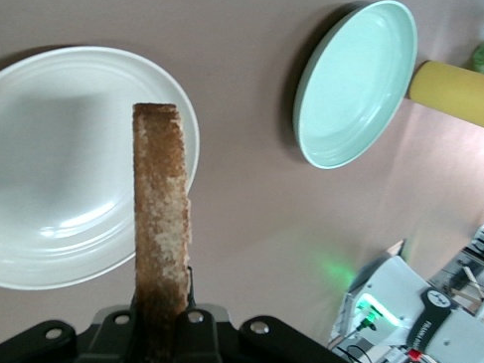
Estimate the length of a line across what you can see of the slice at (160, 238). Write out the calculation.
True span ~ 1.8 cm
Opposite edges: (135, 238), (189, 238)
Apparent span = 189 - 135 = 54 px
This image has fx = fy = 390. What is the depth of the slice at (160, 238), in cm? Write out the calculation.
Depth = focal length * true span / apparent span = 390 * 1.8 / 54 = 13.0 cm
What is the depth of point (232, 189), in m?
0.425
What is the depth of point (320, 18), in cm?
38.6
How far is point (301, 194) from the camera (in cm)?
51.2
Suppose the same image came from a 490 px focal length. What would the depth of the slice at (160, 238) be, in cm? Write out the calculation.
Depth = focal length * true span / apparent span = 490 * 1.8 / 54 = 16.3 cm
